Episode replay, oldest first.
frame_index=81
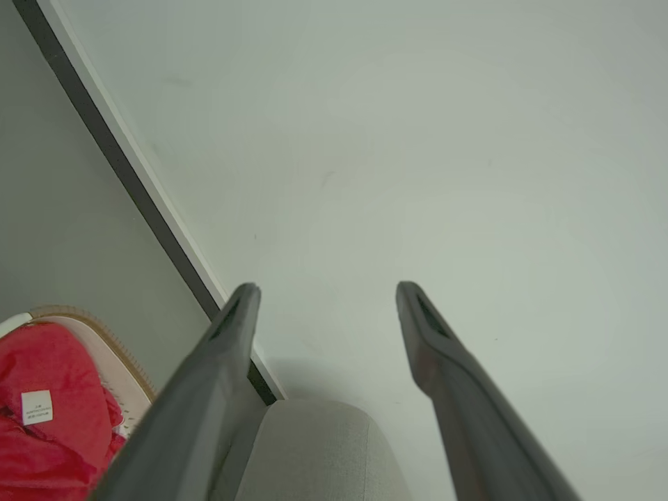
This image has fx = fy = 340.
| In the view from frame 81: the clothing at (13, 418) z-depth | 29.7 cm |
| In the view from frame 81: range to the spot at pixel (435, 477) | 96.4 cm |
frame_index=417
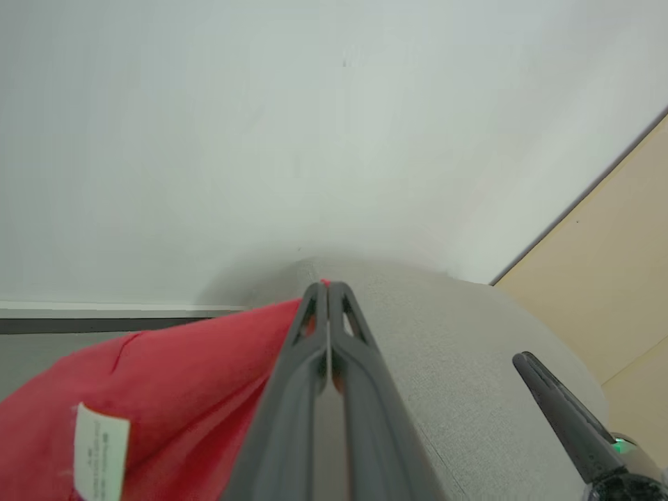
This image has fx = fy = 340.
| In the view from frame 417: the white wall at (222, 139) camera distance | 49.3 cm |
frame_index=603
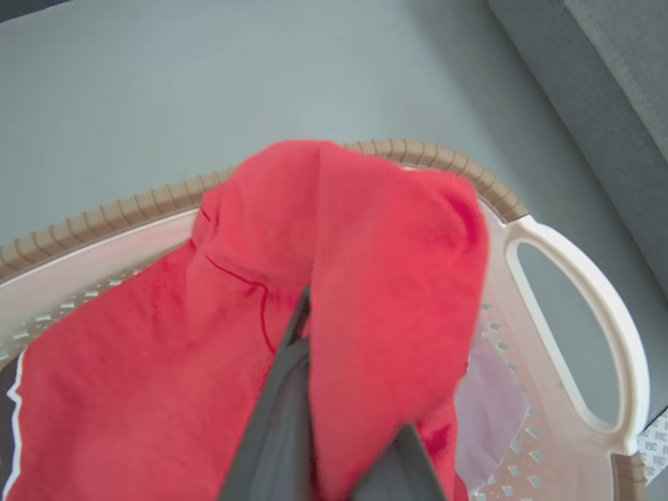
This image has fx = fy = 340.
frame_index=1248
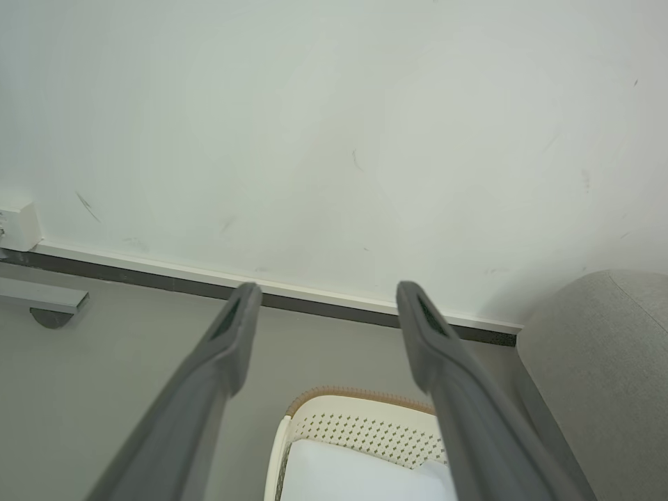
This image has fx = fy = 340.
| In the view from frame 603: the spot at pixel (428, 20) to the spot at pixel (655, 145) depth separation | 13.1 cm |
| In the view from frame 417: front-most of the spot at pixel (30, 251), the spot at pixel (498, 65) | the spot at pixel (30, 251) |
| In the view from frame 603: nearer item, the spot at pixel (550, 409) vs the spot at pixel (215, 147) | the spot at pixel (550, 409) |
